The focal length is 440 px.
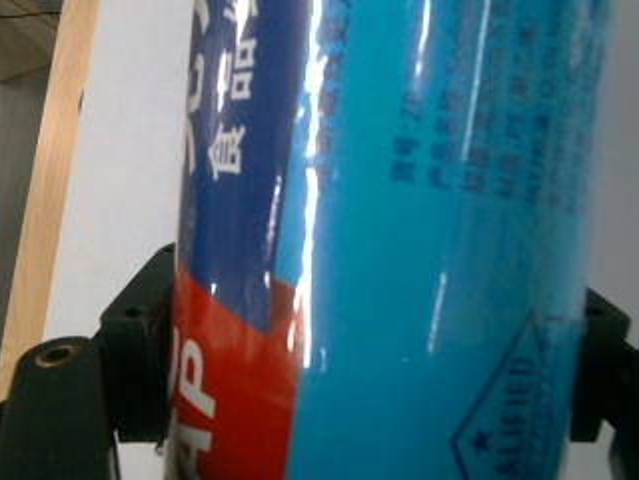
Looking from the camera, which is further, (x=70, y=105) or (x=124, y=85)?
(x=70, y=105)

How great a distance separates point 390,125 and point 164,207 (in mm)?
270

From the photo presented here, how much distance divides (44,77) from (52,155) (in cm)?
131.2

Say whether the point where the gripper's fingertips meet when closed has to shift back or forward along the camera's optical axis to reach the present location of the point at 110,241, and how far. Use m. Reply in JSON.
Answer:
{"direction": "forward", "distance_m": 0.203}

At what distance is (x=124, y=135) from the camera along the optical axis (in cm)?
33.0

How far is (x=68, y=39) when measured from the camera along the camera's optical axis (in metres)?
0.420

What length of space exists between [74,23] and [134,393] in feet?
1.561

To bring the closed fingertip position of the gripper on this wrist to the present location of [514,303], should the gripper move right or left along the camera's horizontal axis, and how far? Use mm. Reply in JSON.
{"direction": "right", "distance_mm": 23}

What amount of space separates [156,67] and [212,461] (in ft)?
1.083

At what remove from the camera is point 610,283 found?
7.10 inches

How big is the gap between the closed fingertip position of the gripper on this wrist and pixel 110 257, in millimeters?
256

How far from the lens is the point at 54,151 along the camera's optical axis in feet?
1.315

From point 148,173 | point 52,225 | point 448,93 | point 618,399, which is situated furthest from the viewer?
point 52,225

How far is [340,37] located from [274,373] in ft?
0.145

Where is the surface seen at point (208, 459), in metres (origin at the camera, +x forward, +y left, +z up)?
(0.062, 0.016, -0.032)

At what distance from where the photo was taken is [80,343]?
0.223 feet

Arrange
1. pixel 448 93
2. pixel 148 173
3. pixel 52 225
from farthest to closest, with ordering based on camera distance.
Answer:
pixel 52 225 > pixel 148 173 > pixel 448 93

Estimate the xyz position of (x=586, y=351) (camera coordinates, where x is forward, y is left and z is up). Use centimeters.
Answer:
(7.7, -4.6, -1.9)

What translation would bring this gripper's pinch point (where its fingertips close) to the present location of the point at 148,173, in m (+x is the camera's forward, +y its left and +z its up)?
(0.197, 0.128, 0.057)

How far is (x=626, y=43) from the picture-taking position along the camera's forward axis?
0.629ft

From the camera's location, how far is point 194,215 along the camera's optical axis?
0.216ft

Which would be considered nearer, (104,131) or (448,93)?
(448,93)

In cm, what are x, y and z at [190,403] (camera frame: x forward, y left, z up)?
(6.5, 2.0, -2.5)

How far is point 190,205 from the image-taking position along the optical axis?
2.63 inches

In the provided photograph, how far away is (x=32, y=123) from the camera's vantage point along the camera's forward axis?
1.407 metres

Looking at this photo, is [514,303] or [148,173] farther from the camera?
[148,173]
